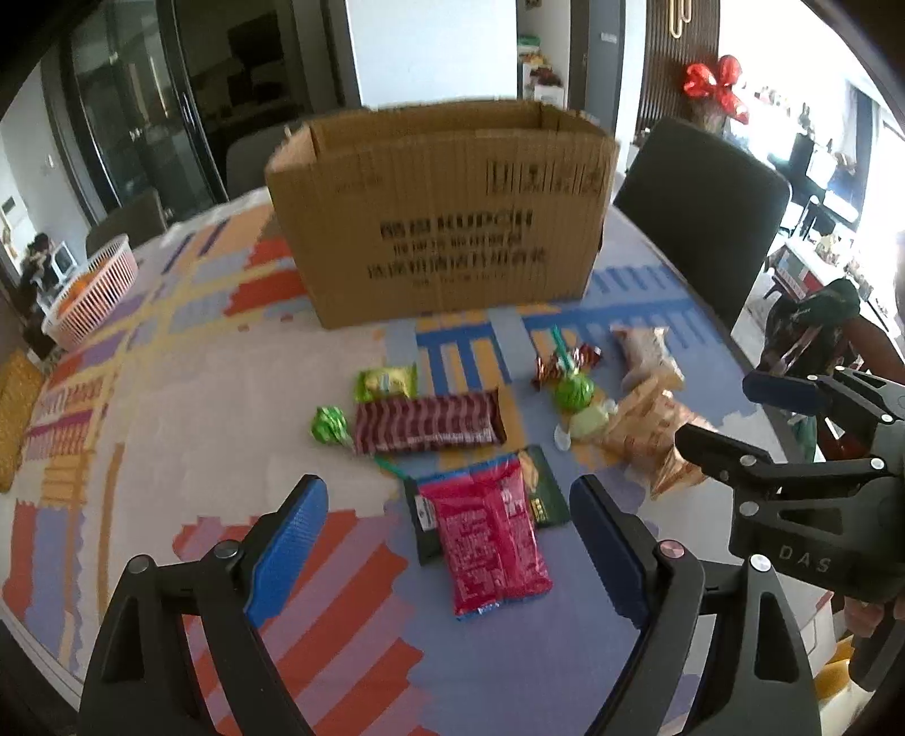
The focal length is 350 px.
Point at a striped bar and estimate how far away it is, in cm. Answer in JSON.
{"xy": [430, 425], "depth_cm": 21.3}
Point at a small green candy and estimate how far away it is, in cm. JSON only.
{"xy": [330, 426], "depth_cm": 20.8}
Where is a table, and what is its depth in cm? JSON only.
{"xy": [170, 431], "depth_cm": 23.4}
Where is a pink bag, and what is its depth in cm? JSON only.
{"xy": [490, 535], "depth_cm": 16.0}
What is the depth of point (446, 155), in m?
0.170
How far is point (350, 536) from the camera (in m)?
0.186
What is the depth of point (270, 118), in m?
2.117
